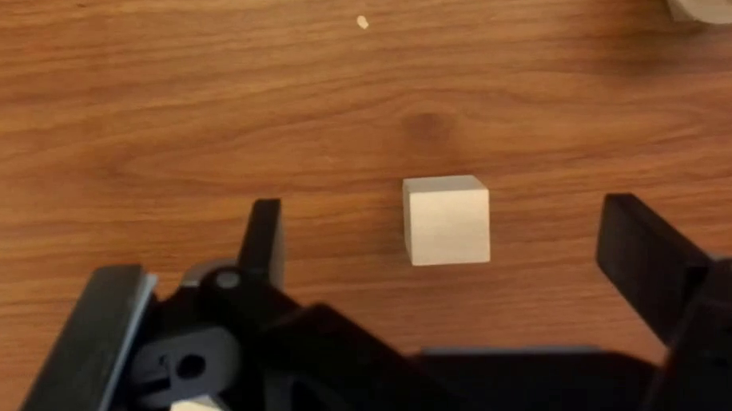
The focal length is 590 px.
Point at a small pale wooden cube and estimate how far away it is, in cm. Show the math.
Position in the image: (445, 201)
Edges: (404, 222), (488, 218)
Span in the image = sqrt((488 - 404)**2 + (222 - 218)**2) = 84 px
Physical span ~ 3.4 cm
Distance = focal length * physical span / span in the image = 590 * 3.4 / 84 = 23.9 cm
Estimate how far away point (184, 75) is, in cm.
26.1
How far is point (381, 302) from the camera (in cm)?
27.4
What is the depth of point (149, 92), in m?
0.262
